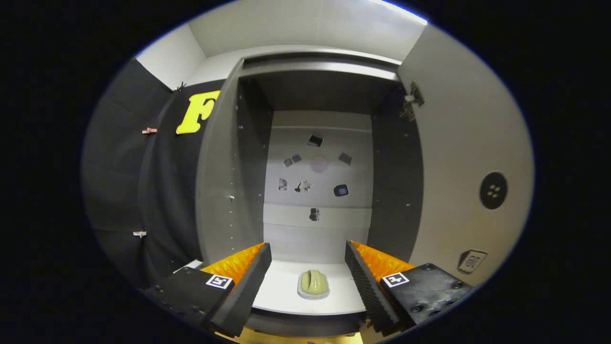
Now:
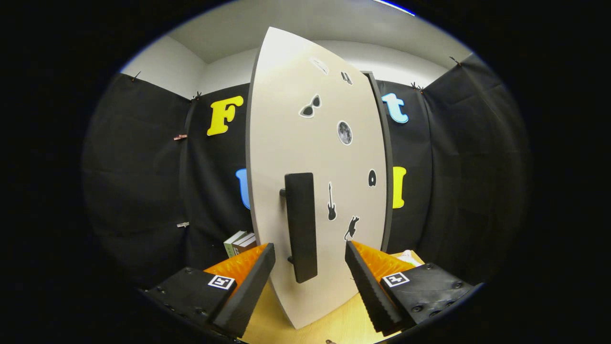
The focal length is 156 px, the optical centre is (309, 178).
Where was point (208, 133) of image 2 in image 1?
[177, 130]
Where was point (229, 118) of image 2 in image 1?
[204, 115]
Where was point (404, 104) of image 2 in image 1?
hidden
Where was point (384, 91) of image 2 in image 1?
hidden
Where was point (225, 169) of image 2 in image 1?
[185, 175]
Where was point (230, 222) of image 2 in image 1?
[187, 239]
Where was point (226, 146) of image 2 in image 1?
[192, 148]
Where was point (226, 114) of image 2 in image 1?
[202, 111]
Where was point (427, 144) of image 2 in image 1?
hidden
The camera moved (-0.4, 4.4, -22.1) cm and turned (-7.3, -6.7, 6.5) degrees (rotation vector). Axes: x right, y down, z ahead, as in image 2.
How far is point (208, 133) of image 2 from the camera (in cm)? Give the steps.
In image 1: (177, 130)
Lens distortion: too large to triangulate
Depth ≈ 84.8 cm
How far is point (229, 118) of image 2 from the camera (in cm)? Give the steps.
In image 1: (204, 115)
Lens distortion: too large to triangulate
Depth ≈ 84.5 cm
